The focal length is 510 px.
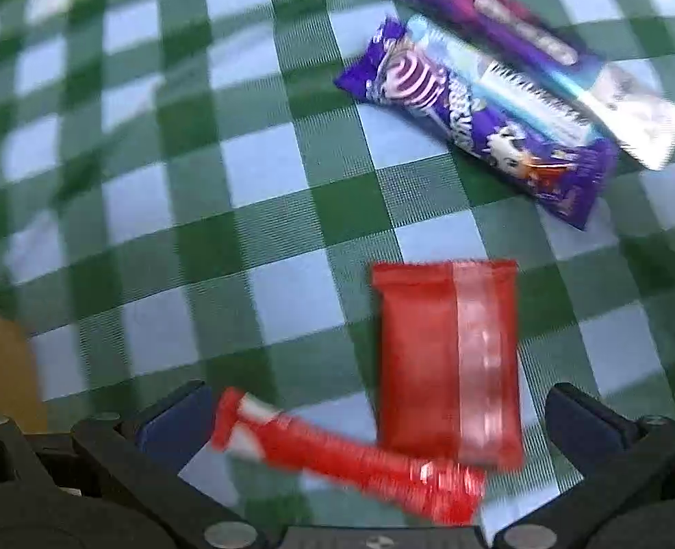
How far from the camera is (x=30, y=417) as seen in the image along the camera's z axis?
0.186m

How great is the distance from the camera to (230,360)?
0.637 ft

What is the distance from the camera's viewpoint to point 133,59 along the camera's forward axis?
22.9cm

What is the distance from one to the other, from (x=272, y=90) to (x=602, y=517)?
20.8 centimetres

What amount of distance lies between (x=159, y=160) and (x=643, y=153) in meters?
0.219

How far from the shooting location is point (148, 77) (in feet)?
0.739

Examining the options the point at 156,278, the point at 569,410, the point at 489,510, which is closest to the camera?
the point at 569,410

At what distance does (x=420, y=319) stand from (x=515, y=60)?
0.126m

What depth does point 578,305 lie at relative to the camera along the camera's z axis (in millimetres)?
188

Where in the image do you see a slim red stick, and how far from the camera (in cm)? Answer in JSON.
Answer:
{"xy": [347, 467], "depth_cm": 17.5}

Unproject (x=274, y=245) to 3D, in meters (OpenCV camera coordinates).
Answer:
(-0.025, -0.012, 0.203)

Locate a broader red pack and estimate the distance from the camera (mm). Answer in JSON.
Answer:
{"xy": [448, 361], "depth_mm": 179}

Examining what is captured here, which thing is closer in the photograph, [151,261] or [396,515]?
[396,515]

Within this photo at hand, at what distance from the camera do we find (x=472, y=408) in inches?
6.86

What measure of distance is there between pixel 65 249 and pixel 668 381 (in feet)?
0.890

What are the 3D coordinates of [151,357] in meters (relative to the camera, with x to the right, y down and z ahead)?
(-0.076, 0.034, 0.197)

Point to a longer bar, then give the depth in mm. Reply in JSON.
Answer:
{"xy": [535, 55], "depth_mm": 203}

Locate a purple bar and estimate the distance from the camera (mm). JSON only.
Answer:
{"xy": [469, 124], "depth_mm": 188}

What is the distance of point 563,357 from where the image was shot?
0.183 meters

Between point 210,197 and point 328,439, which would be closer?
point 328,439

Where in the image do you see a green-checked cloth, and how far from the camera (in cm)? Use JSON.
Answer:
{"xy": [137, 162], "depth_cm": 21.6}

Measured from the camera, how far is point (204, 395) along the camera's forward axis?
0.129 meters
